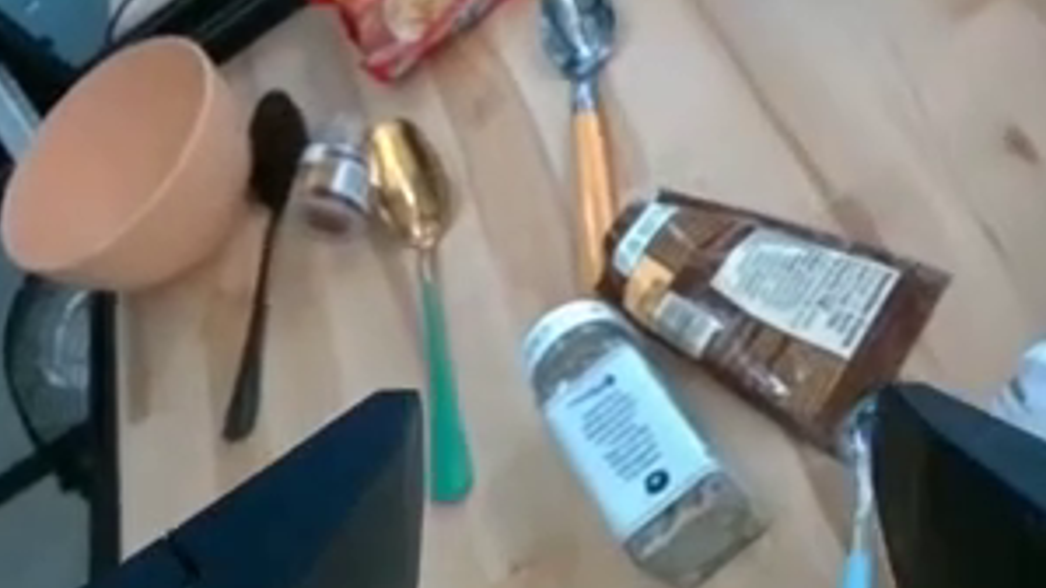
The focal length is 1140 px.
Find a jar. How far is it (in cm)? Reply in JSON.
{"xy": [676, 505], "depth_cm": 37.8}
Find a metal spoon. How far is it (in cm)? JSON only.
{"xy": [411, 180], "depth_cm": 55.6}
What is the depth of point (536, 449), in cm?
46.6
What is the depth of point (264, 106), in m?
0.654
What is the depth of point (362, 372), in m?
0.537
